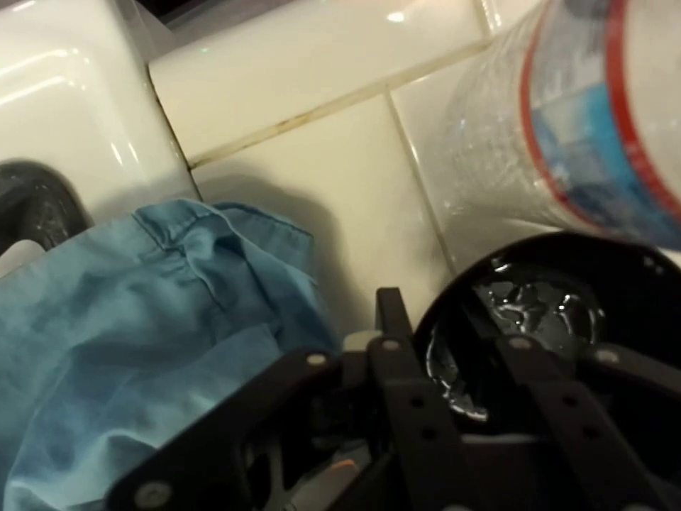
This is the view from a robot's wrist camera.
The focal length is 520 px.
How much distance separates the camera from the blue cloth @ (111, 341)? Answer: Its depth is about 20.1 cm.
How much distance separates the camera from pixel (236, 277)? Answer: Its depth is about 20.2 cm.
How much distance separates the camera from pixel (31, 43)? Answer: Its depth is about 18.8 cm.
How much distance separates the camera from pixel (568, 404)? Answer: Its depth is about 9.6 cm.
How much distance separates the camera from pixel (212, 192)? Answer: Its depth is about 20.0 cm.
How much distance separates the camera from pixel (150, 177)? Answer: Its depth is about 19.9 cm.
